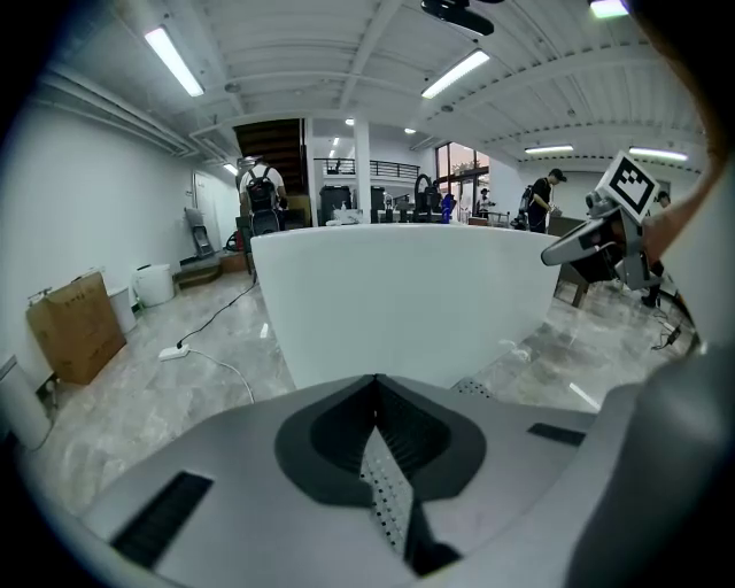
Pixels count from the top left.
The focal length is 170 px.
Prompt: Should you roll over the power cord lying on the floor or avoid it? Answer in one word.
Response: Avoid

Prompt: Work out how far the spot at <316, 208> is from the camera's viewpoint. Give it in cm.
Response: Looks like 258.0 centimetres.

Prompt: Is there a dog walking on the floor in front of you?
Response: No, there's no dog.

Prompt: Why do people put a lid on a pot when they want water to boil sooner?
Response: A lid traps heat and steam, so the water warms up faster.

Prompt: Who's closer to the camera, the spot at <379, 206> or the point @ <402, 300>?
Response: The point @ <402, 300>, by the look of it.

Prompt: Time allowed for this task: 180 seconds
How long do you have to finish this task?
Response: I have 180 seconds to finish this task.

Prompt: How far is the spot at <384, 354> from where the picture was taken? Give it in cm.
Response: It's roughly 37.7 centimetres from the lens.

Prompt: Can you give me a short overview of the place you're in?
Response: I'm in a bright indoor space with white walls, long ceiling lights and a shiny tiled floor. A large smooth white surface stands in front of my gripper, and several people are standing farther back. A brown box and some white containers sit along the left wall.

